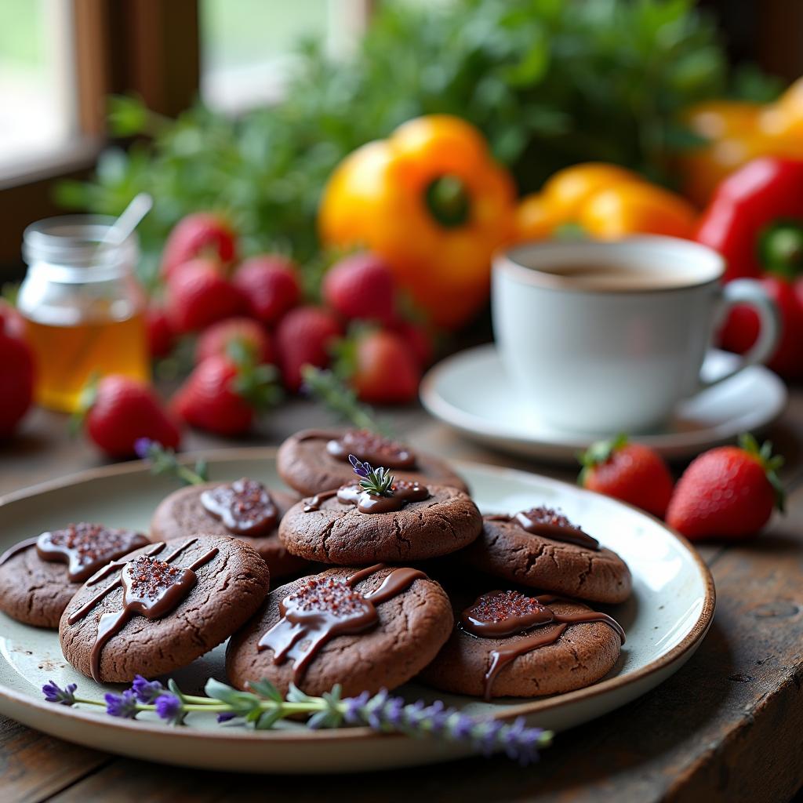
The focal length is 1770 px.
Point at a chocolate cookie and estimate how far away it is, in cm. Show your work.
Location: (343, 632)
Edges: (227, 656), (450, 609)
Size in pixels = sqrt((450 - 227)^2 + (656 - 609)^2) = 228 px
Physical size: about 6.3 cm
Depth = focal length * physical size / size in pixels = 1770 * 6.3 / 228 = 48.9 cm
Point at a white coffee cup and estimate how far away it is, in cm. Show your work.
Location: (614, 328)
Edges: (496, 337), (775, 313)
Size in pixels = sqrt((775 - 496)^2 + (337 - 313)^2) = 280 px
Physical size: about 11.0 cm
Depth = focal length * physical size / size in pixels = 1770 * 11.0 / 280 = 69.5 cm
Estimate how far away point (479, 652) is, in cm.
49.9
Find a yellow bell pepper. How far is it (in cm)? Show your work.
Location: (426, 211)
Edges: (374, 142), (487, 298)
Size in pixels = sqrt((487 - 374)^2 + (298 - 142)^2) = 193 px
Physical size: about 8.9 cm
Depth = focal length * physical size / size in pixels = 1770 * 8.9 / 193 = 81.6 cm
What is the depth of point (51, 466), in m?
0.680
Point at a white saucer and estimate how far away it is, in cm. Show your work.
Location: (524, 434)
Edges: (424, 405), (780, 411)
Size in pixels = sqrt((780 - 424)^2 + (411 - 405)^2) = 356 px
Physical size: about 14.4 cm
Depth = focal length * physical size / size in pixels = 1770 * 14.4 / 356 = 71.6 cm
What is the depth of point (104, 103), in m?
0.930
